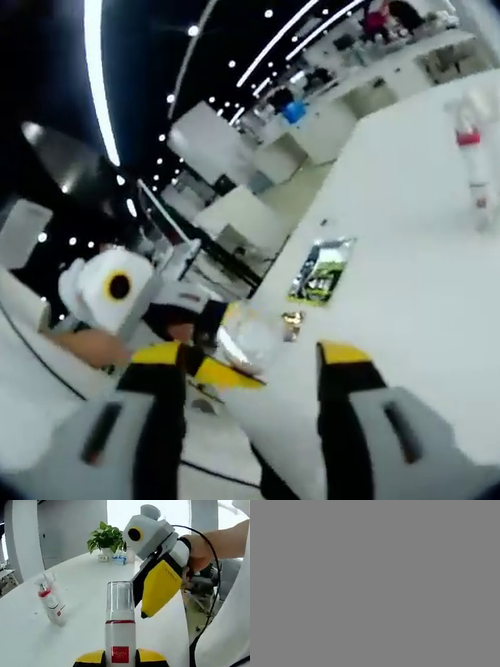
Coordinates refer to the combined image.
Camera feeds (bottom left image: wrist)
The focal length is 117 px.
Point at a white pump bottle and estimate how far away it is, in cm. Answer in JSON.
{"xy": [119, 634], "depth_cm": 9.8}
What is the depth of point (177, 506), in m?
1.554
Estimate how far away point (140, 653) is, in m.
0.095
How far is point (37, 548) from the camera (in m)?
2.120
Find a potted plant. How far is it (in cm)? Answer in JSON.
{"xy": [108, 540], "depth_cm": 93.8}
